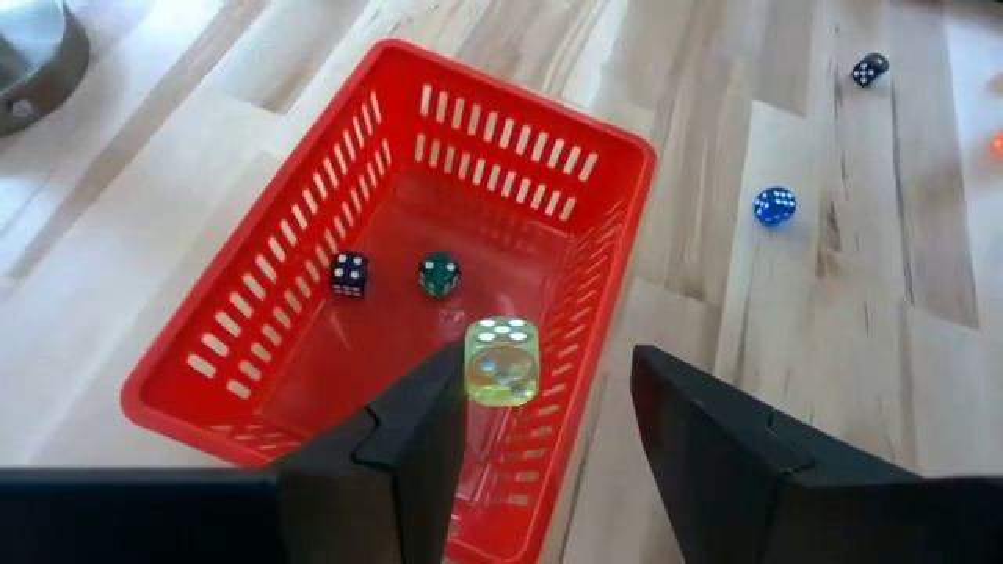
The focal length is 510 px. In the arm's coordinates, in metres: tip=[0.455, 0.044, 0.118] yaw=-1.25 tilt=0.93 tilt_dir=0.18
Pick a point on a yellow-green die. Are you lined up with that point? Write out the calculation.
Yellow-green die: at (502, 359)
Going straight down, the gripper lands at: (487, 472)
Gap right in the image ≈ -0.013 m (measured parallel to the ground, though from here the point appears right of the landing spot)
Gap up in the image ≈ -0.002 m
Image right, in the arm's axes = (cos(yaw), sin(yaw)) = (cos(-1.25), sin(-1.25)) = (0.315, -0.949)
Image up, in the arm's axes = (-sin(yaw), cos(yaw)) = (0.949, 0.315)
Move = gap right · image right + gap up · image up = -0.013 · (0.315, -0.949) + (-0.002) · (0.949, 0.315) = (-0.006, 0.012) m
Target = tip + move = (0.455, 0.044) + (-0.006, 0.012) = (0.449, 0.056) m
Distance to move = √((-0.006)² + 0.012²) = 0.013 m
Lined up (within 0.02 m)? 0.013 < 0.02, so yes
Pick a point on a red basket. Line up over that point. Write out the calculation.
Red basket: at (392, 249)
Going straight down, the gripper lands at: (487, 472)
Gap right in the image ≈ -0.045 m
Gap up in the image ≈ 0.088 m
Image right, in the arm's axes = (cos(yaw), sin(yaw)) = (cos(-1.25), sin(-1.25)) = (0.315, -0.949)
Image up, in the arm's axes = (-sin(yaw), cos(yaw)) = (0.949, 0.315)
Move = gap right · image right + gap up · image up = -0.045 · (0.315, -0.949) + 0.088 · (0.949, 0.315) = (0.069, 0.070) m
Target = tip + move = (0.455, 0.044) + (0.069, 0.070) = (0.524, 0.114) m
Distance to move = √(0.069² + 0.070²) = 0.098 m
Lined up before the move (within 0.02 m)? 0.098 ≥ 0.02, so no
